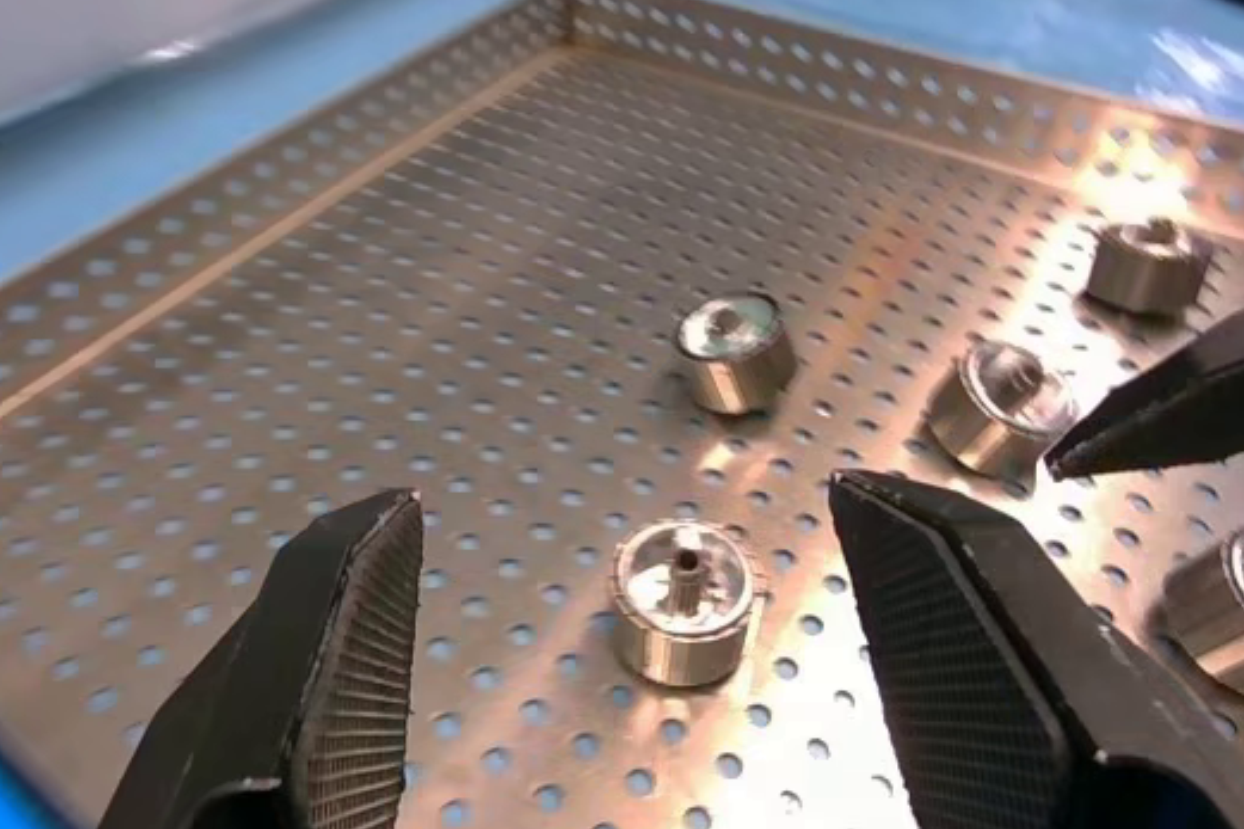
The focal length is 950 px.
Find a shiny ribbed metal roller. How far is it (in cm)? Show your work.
Position in the image: (1149, 263)
Opposite edges: (1137, 314), (1162, 217)
Size in the image = √((1162 - 1137)² + (314 - 217)²) = 100 px
Physical size ≈ 3.8 cm
Distance from the camera = focal length × physical size / size in the image = 950 × 3.8 / 100 = 36.1 cm
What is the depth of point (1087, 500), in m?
0.28
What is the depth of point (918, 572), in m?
0.09
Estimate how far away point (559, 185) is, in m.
0.41
